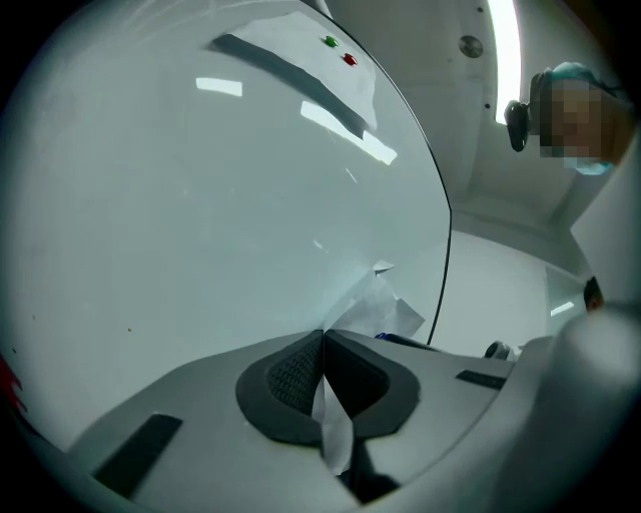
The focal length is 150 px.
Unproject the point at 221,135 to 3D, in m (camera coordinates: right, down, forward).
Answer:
(-0.060, -0.073, 0.067)

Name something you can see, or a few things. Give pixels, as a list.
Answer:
- person [581, 149]

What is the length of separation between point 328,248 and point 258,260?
5.1 cm

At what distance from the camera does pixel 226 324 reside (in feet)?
0.233

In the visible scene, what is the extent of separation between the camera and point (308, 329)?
102 millimetres

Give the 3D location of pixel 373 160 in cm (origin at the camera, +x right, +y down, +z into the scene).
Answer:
(6.0, -11.2, 15.4)

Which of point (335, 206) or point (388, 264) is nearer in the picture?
point (335, 206)

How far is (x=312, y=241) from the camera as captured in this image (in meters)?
0.106

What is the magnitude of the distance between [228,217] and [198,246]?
0.072 feet

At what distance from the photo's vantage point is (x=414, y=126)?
0.965 feet

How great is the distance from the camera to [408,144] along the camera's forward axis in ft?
0.779

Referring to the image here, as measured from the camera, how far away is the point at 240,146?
7.4 centimetres

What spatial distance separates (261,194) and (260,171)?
0.61 inches

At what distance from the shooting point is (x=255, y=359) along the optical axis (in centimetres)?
6.5

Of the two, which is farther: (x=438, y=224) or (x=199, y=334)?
(x=438, y=224)

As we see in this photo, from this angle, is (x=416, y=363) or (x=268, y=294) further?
(x=268, y=294)

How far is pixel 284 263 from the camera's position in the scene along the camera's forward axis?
93 mm

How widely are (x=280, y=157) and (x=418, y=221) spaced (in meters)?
0.242
